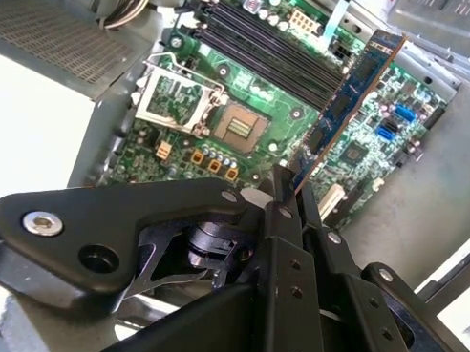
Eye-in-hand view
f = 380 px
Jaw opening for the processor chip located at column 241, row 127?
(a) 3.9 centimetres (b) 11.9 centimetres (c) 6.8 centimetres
a
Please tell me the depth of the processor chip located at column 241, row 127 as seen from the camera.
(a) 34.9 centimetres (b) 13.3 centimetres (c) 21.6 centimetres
a
